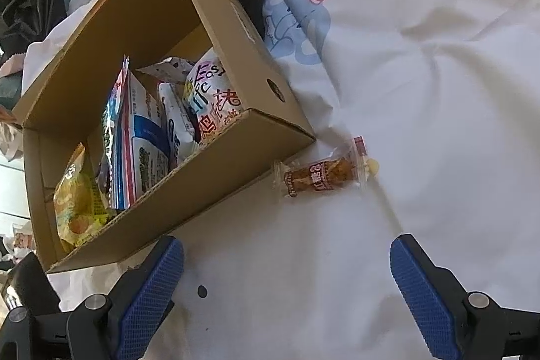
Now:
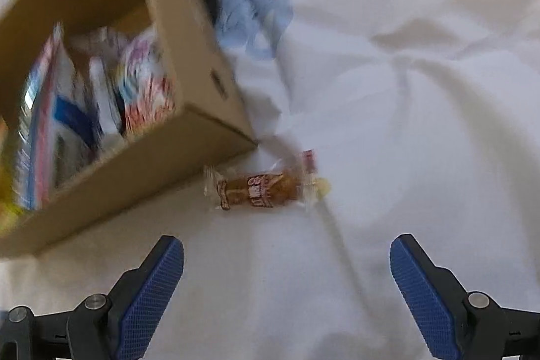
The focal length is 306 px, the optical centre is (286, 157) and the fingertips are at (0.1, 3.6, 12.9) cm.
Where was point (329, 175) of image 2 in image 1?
[378, 156]
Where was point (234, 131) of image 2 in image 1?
[294, 128]
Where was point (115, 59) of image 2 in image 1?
[182, 78]
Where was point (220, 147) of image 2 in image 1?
[284, 143]
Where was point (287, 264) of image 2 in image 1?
[348, 237]
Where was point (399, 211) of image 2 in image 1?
[438, 182]
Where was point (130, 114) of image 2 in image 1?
[203, 123]
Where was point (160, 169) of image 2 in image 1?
[234, 167]
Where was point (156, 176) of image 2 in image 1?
[230, 173]
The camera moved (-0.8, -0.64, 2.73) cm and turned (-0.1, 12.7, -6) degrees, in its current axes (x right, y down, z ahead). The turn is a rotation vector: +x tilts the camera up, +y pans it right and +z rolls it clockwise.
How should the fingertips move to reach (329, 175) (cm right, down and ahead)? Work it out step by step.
In image 1: (378, 156)
Lens distortion: too large to triangulate
Depth by eye ≈ 15.5 cm
Right of the camera = (x − centre x) × depth / focal length = (329 − 286) × 15.5 / 306 = 2.2 cm
Down from the camera = (y − centre y) × depth / focal length = (175 − 157) × 15.5 / 306 = 0.9 cm
From the fingertips = (right, down, depth) − fingertips = (2.2, 0.9, 15.5) − (0.1, 3.6, 12.9) = (2.1, -2.7, 2.6) cm
Between the fingers? no
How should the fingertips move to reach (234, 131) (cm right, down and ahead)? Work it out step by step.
In image 1: (294, 128)
Lens distortion: small
Corrected for the turn = (294, 128) rotated by (0.1, -12.7, 6) degrees = (229, 124)
Shift in y = 124 − 131 = -7 px, too small to triangulate
Depth by eye ≈ 15.0 cm
Right of the camera = (x − centre x) × depth / focal length = (234 − 286) × 15.0 / 306 = -2.5 cm
Down from the camera = (y − centre y) × depth / focal length = (131 − 157) × 15.0 / 306 = -1.3 cm
From the fingertips = (right, down, depth) − fingertips = (-2.5, -1.3, 15.0) − (0.1, 3.6, 12.9) = (-2.6, -4.9, 2.1) cm
Between the fingers? no
